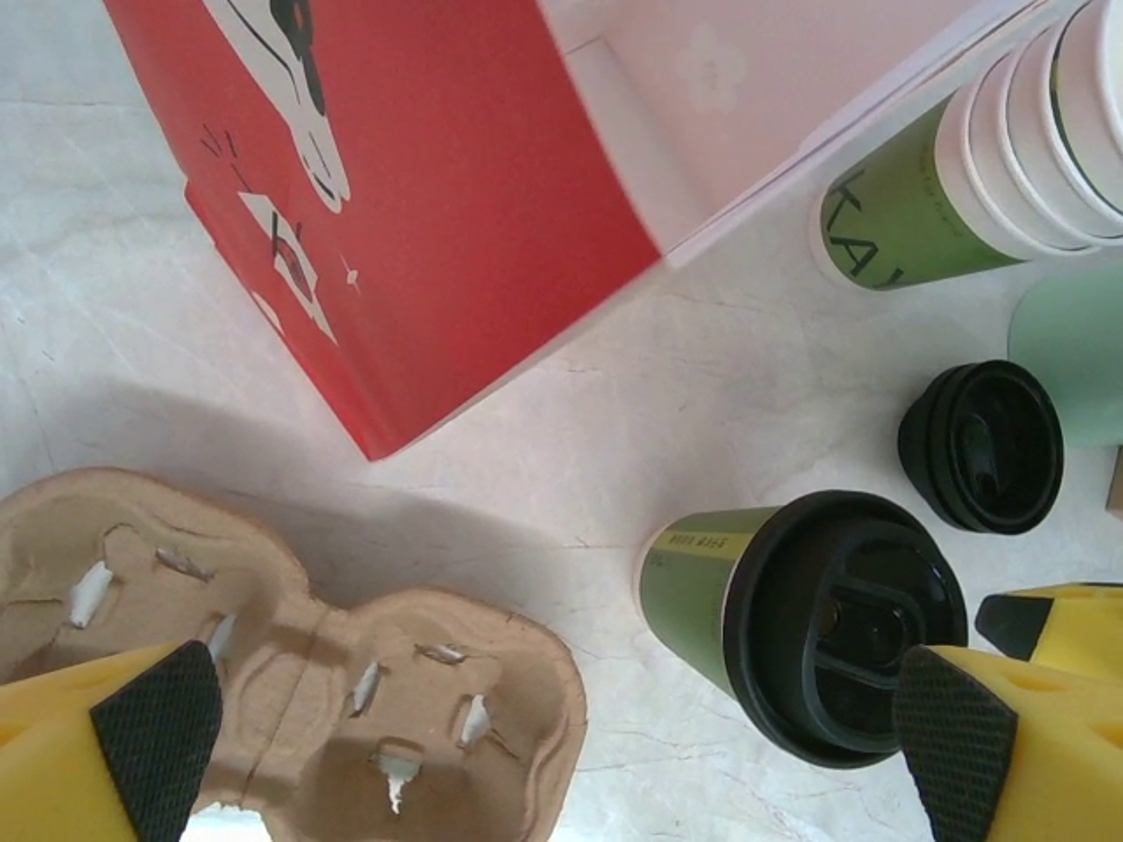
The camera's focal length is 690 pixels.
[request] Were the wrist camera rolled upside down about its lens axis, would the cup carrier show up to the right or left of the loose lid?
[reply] Right
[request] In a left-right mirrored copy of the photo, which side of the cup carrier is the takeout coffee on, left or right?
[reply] Left
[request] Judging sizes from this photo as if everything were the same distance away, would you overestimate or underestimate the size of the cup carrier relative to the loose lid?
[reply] Overestimate
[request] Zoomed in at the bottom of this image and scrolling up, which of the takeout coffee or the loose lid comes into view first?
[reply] The takeout coffee
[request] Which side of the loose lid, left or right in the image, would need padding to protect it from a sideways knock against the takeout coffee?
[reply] Left
